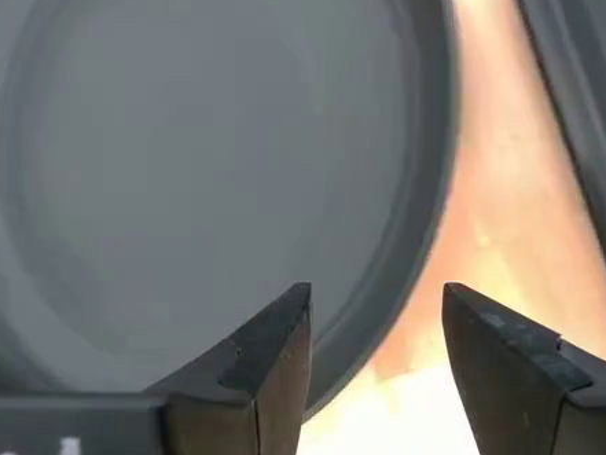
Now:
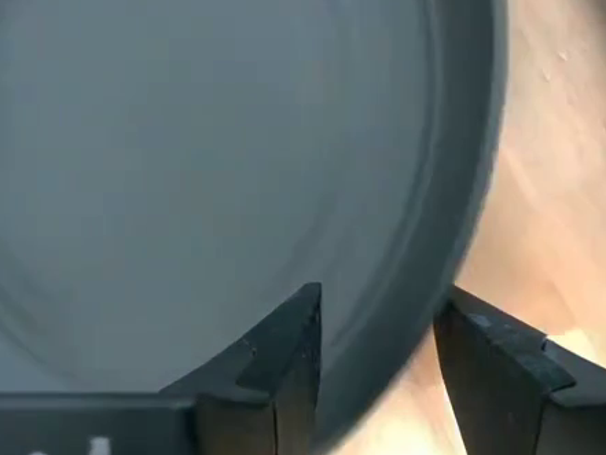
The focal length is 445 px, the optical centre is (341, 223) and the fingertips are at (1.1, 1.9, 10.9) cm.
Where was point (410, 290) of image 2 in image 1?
[382, 297]
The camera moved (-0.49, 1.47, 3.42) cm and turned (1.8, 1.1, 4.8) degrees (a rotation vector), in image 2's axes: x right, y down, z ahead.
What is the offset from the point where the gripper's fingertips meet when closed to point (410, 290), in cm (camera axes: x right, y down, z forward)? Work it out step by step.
Same point in image 1: (382, 297)
Lens distortion: small
Without the rotation = (382, 297) rotated by (-1.8, -1.1, -4.8) degrees = (380, 308)
Shift in x = 380 − 410 = -30 px
Pixels from centre = 380 − 341 = 39 px
Depth = (focal length × move right − pixels from centre × move ahead) ÷ shift = (445 × (-0.49) − 39 × 3.42) ÷ (-30) = (-218.05 − 133.38) ÷ (-30) = -351.43 ÷ (-30) = 11.7 cm
Right of the camera = (x − centre x) × depth ÷ focal length = (410 − 341) × 11.7 ÷ 445 = 1.8 cm
Down from the camera = (y − centre y) × depth ÷ focal length = (290 − 223) × 11.7 ÷ 445 = 1.8 cm
From the fingertips = (right, down, depth) − fingertips = (1.8, 1.8, 11.7) − (1.1, 1.9, 10.9) = (0.7, -0.1, 0.8) cm
Between the fingers? maybe
